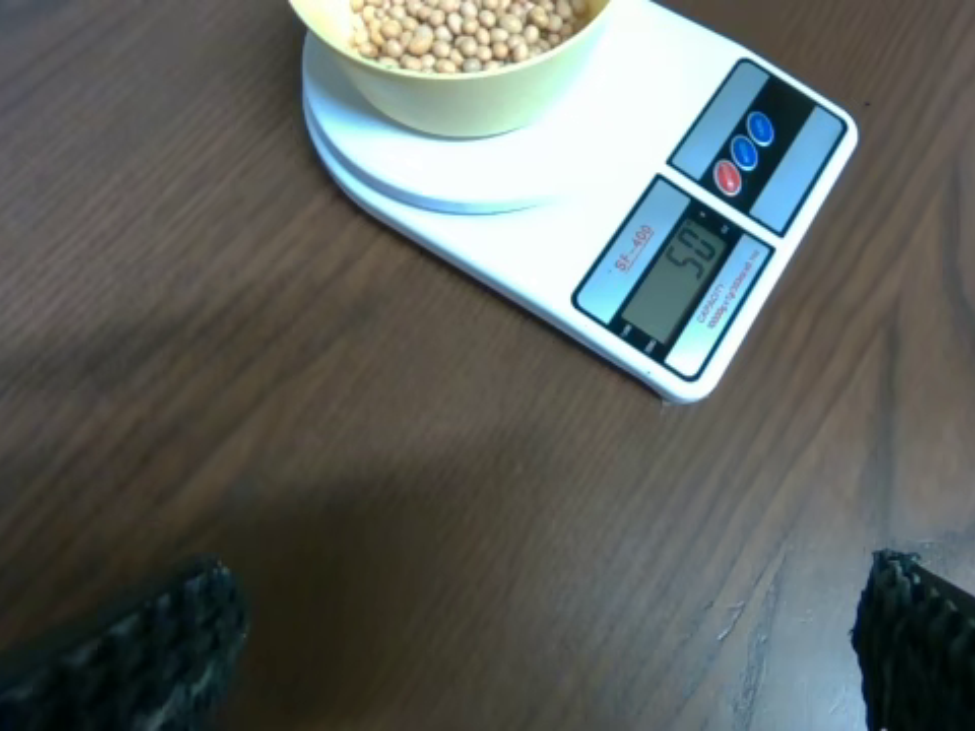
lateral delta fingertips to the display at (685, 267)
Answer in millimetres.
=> Right by 50 mm.
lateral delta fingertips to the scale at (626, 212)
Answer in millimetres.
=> Right by 27 mm.
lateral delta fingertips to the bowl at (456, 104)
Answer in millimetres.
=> Left by 32 mm.
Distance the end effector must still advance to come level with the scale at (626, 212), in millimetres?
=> Around 184 mm.
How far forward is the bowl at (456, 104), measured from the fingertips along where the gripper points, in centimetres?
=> Around 16.1 cm.
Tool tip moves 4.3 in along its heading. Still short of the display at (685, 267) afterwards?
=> Yep.
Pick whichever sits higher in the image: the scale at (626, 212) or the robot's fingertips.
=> The scale at (626, 212).
